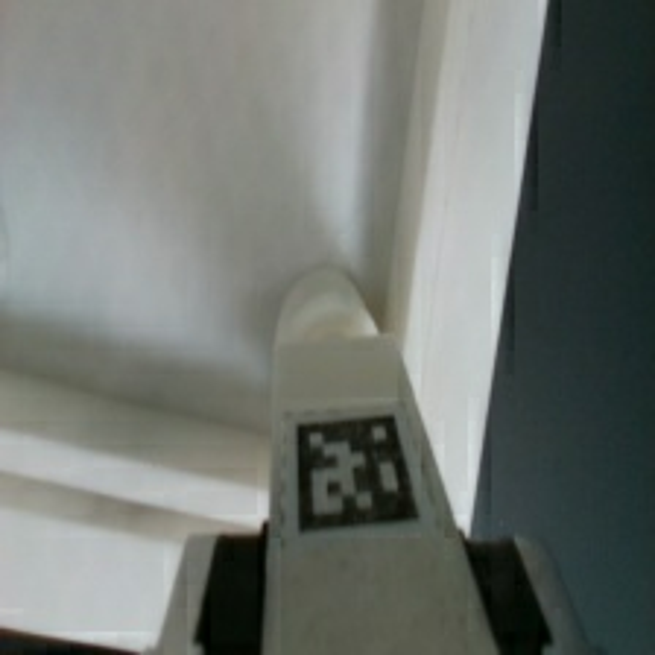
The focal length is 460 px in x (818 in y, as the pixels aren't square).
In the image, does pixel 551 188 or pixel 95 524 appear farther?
pixel 551 188

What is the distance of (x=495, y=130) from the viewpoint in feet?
0.42

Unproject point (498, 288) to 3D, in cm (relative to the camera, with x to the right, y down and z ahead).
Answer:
(4.8, -0.6, 13.5)

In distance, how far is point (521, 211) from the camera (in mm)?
161

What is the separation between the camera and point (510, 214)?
0.13 m

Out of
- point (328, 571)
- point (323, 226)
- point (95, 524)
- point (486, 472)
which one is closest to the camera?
point (328, 571)

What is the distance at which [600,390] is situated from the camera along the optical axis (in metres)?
0.17

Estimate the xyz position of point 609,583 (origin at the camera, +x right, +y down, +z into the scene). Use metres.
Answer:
(0.110, 0.058, 0.184)

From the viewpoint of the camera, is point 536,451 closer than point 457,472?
No

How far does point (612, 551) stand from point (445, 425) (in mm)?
95

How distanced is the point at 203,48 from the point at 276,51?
2.2 cm

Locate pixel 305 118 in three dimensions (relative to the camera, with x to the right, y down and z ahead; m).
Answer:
(-0.008, -0.037, 0.147)

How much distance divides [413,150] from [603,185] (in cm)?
7.4

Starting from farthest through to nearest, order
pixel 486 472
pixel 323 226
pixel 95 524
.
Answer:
pixel 486 472 → pixel 323 226 → pixel 95 524

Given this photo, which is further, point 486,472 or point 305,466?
point 486,472

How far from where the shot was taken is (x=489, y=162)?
0.13 meters

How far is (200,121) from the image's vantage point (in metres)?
0.14

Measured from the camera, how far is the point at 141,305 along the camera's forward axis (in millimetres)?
147

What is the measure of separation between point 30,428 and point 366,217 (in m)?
0.10

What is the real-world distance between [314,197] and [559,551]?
0.12m

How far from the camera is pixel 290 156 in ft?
0.48

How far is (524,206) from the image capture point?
0.16 metres

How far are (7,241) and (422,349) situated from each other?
0.415ft
